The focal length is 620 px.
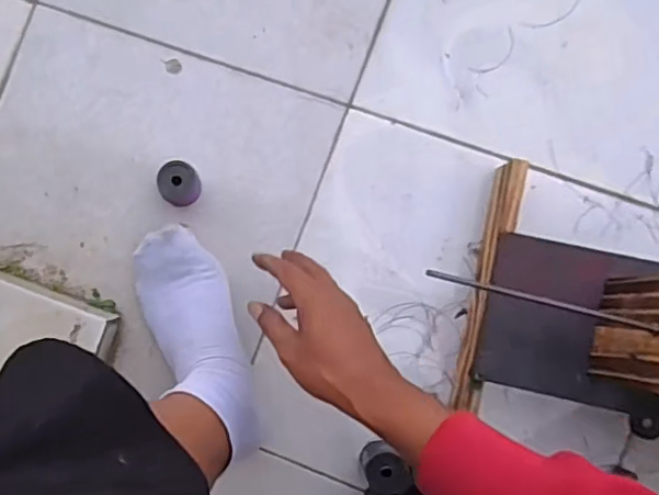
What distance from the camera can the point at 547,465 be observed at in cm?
41.3

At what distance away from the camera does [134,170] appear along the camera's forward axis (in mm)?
705

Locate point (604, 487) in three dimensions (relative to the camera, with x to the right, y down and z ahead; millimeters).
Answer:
(156, 141, 398)

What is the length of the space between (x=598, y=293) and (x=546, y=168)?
0.153m

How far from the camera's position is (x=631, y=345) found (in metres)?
0.602

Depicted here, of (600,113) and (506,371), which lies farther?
(600,113)

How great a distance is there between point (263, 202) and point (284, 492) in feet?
1.073

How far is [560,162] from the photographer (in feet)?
2.473

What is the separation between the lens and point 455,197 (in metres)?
0.735

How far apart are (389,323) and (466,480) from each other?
0.308 m

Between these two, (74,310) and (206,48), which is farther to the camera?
(206,48)

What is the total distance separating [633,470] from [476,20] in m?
0.514

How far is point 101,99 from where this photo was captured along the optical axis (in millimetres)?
708

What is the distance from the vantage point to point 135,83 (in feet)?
2.340

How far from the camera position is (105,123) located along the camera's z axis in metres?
0.706

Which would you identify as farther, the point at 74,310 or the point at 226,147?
the point at 226,147

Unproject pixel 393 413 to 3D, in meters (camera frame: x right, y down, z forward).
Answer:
(0.043, 0.118, 0.459)

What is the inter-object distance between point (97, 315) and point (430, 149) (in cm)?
41.2

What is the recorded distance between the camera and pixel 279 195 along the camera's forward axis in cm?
72.1

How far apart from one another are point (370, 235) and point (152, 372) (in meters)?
0.291

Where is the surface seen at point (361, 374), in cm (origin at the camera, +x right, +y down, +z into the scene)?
(2.1, 9.5, 47.6)
